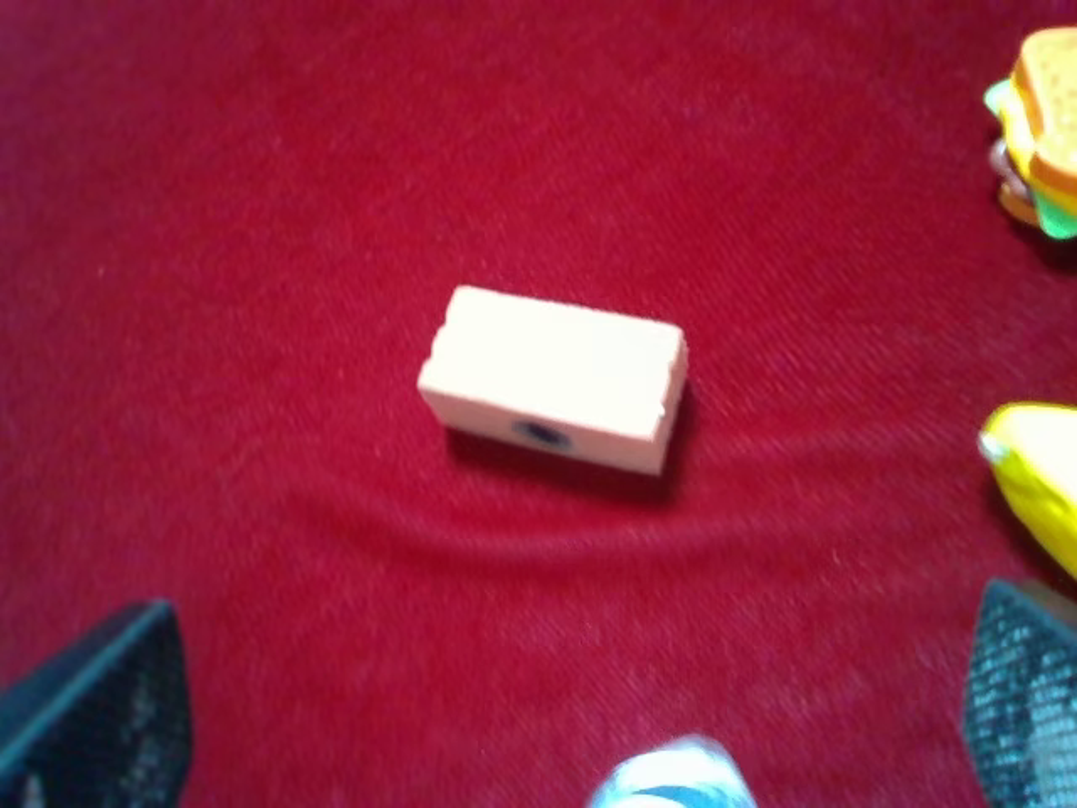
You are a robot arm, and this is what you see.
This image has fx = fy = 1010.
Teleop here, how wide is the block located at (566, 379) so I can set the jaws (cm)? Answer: 4.0 cm
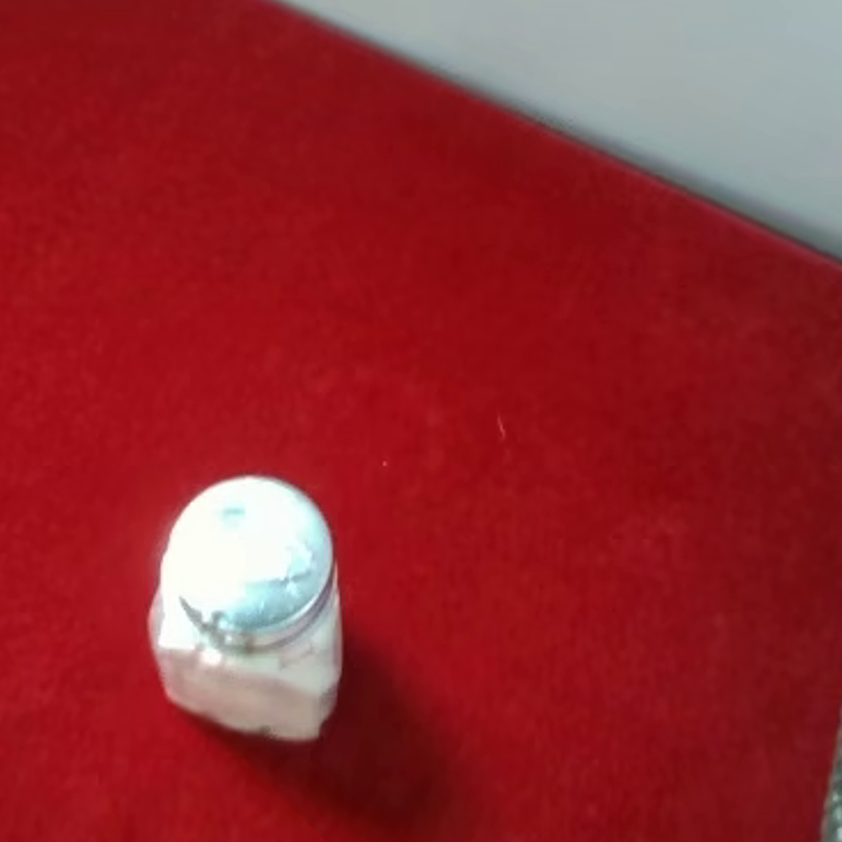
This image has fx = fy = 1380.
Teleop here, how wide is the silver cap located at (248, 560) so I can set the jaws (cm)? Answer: 3.1 cm
